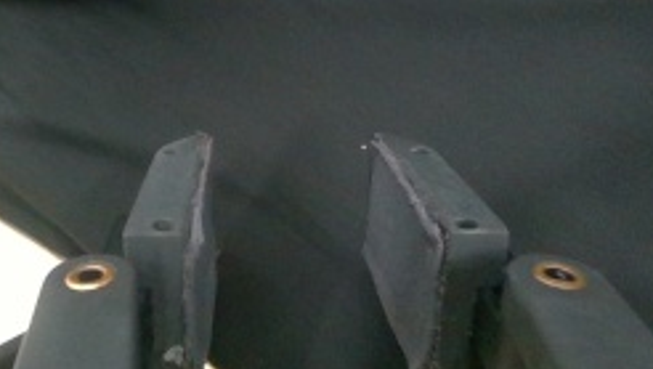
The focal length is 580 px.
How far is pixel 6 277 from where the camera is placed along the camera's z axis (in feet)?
0.387

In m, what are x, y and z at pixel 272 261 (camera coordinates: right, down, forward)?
(-0.014, 0.019, 0.141)

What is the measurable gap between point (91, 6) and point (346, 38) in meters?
0.078

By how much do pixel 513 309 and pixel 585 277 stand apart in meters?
0.010

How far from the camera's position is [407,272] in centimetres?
9.0

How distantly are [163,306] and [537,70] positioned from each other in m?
0.150

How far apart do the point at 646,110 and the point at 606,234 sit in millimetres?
47

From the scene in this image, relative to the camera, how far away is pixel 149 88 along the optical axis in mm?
158

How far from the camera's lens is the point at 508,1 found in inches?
7.59

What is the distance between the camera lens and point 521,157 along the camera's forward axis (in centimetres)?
17.2

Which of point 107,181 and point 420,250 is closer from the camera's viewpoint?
point 420,250

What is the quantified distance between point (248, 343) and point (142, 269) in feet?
0.182

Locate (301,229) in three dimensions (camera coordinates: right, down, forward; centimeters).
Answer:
(-0.7, 1.1, 14.9)

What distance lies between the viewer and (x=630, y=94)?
18.9 cm

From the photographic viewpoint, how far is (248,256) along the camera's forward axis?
13.8 cm

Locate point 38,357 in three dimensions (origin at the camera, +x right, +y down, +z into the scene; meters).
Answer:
(-0.029, 0.017, 0.055)

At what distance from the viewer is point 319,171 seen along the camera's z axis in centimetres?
15.9

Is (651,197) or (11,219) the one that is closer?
(11,219)

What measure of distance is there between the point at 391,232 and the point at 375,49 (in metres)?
0.094

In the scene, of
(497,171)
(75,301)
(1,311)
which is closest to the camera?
(75,301)

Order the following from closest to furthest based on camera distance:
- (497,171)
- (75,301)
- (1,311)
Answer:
(75,301), (1,311), (497,171)

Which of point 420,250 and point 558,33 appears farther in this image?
point 558,33

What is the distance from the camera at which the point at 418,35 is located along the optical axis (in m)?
0.182
